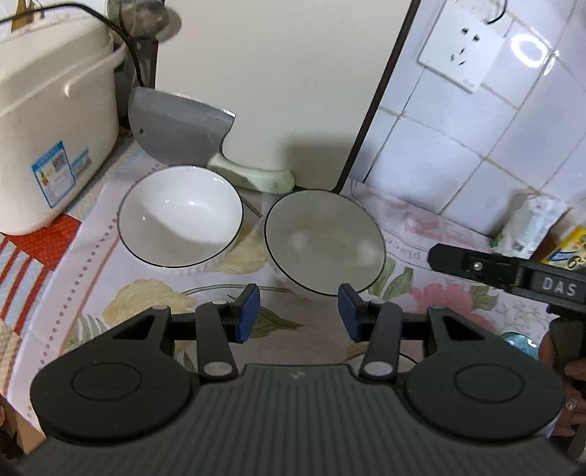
Prompt: Which is nearest the camera out of point (474, 48) and point (130, 120)?
Response: Point (474, 48)

Prompt: Which is nearest the camera out of point (317, 40) and point (230, 91)?
Response: Point (317, 40)

Prompt: Which is nearest the camera out of point (104, 82) and point (462, 123)?
Response: Point (104, 82)

Prompt: What's the camera's distance to point (224, 93)?
Response: Around 28.7 centimetres

